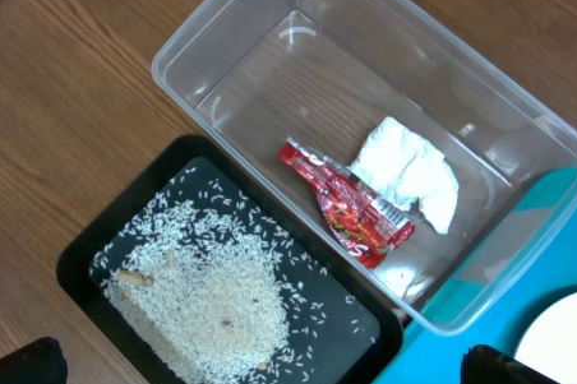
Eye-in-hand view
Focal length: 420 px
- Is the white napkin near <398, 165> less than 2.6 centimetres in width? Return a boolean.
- false
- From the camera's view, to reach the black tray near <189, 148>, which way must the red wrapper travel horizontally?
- left
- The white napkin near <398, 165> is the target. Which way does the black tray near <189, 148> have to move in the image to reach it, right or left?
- right
